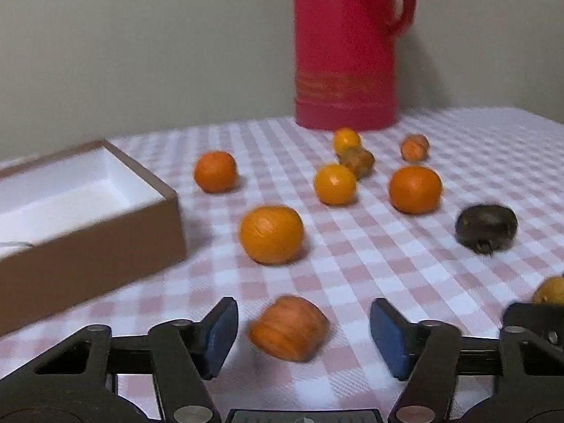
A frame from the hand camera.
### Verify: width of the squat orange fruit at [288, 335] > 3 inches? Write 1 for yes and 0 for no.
0

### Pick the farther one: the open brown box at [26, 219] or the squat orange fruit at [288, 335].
The open brown box

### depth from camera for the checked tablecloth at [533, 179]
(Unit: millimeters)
Approximately 344 millimeters

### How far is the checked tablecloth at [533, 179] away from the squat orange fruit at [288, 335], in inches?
Approximately 12.8 inches

